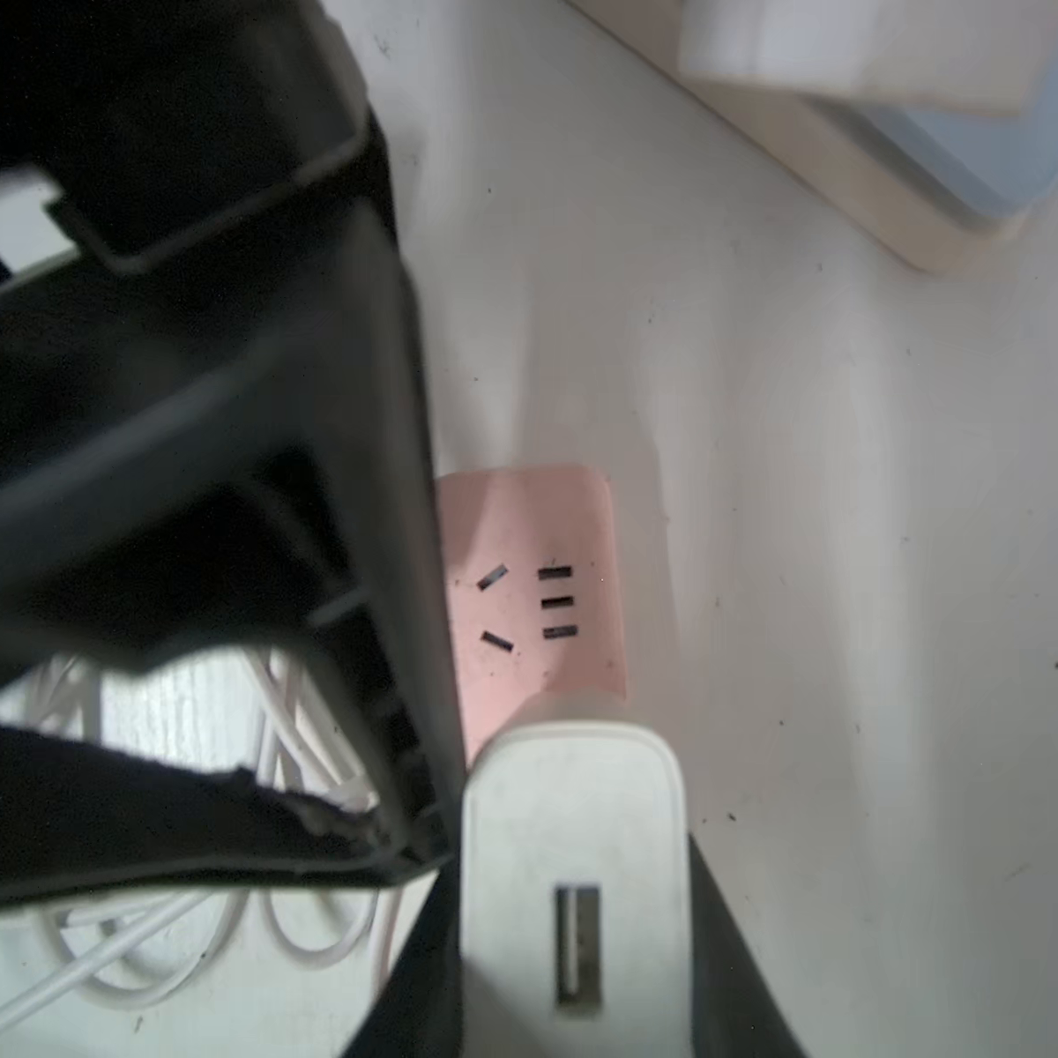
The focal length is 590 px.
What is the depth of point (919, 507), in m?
0.17
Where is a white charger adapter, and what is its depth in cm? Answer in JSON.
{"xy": [573, 825], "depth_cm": 6.3}
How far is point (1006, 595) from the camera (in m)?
0.17
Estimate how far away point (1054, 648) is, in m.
0.17
